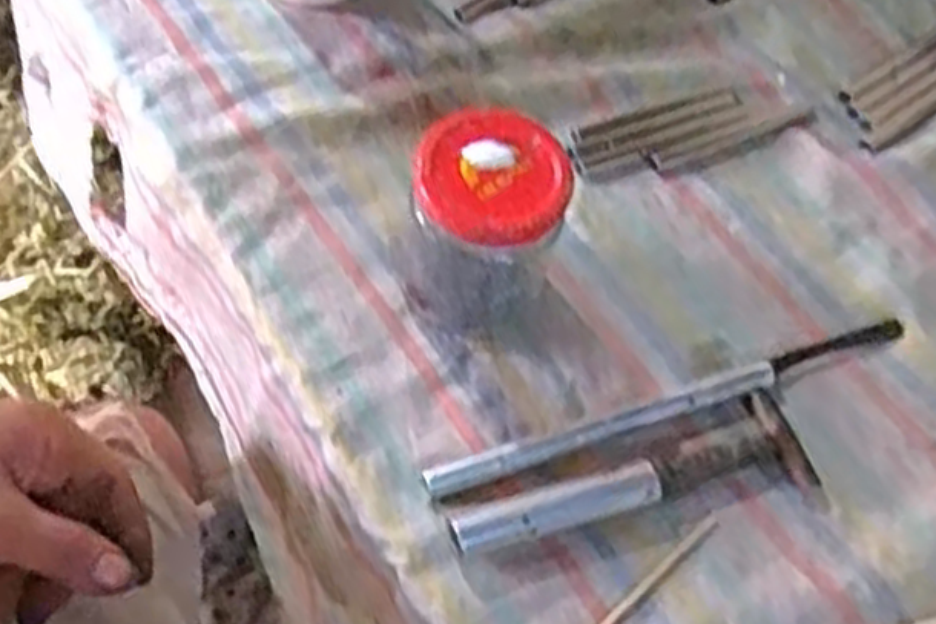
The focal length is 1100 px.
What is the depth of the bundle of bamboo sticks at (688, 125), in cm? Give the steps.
Endpoints: (573, 164), (808, 106)
Actual span ≈ 12.9 cm
Apparent span = sqrt((808 - 573)^2 + (164 - 106)^2) = 242 px
Distance from the camera = focal length * actual span / apparent span = 1100 * 12.9 / 242 = 58.6 cm
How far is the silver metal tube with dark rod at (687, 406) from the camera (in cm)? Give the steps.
Endpoints: (423, 488), (902, 330)
Actual span ≈ 22.6 cm
Apparent span = sqrt((902 - 423)^2 + (488 - 330)^2) = 504 px
Distance from the camera = focal length * actual span / apparent span = 1100 * 22.6 / 504 = 49.3 cm
